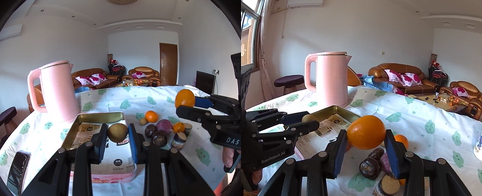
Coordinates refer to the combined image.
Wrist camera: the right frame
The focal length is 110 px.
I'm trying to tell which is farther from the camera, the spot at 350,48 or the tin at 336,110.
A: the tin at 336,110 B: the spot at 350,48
B
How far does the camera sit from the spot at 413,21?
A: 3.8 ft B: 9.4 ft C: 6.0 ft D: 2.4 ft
B
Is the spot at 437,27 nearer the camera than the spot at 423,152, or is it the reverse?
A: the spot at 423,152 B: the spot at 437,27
A
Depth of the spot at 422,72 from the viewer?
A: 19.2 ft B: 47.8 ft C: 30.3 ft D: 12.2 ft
D
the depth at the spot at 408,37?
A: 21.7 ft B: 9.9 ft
B
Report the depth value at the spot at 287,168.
0.2 ft
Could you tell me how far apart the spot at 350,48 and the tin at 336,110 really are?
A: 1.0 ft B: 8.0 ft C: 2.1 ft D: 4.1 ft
B
